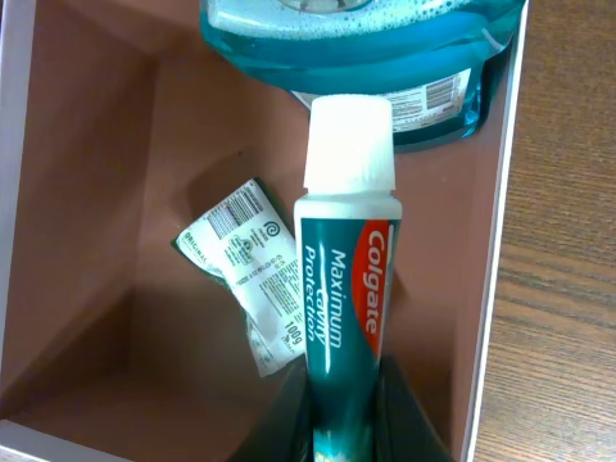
checking depth order, point (159,240) or point (363,304) nearer the camera? -> Point (363,304).
checking depth order, point (80,380) or point (349,66) nearer the camera? -> Point (349,66).
What's the straight distance from point (159,240) over to point (587,144)? Use centimetres. No need to be exact. -> 23 cm.
What's the spatial distance between point (417,226) and point (363,304)? Use centimetres. No need to be exact. -> 15 cm.
How far is point (349,66) away from point (426,221)? Use centimetres. No need to be exact. -> 12 cm.
Camera distance of point (587,144)? Use centimetres. No need to be exact. -> 19 cm.
Camera-to-point (417,226) range? Use centimetres. No need to be exact. -> 21 cm.
Report the depth value at point (426,221). Use centimetres. No need to be exact. -> 21 cm.
